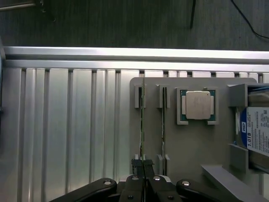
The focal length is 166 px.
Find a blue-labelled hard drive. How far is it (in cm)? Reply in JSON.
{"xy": [257, 132], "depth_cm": 21.3}
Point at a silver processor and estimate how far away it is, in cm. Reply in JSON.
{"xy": [198, 104], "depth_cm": 25.2}
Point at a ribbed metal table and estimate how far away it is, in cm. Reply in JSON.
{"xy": [63, 126], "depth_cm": 27.3}
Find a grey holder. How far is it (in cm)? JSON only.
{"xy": [198, 147], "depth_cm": 26.4}
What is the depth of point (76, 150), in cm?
27.3
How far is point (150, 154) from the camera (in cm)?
26.2
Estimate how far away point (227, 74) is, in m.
0.274
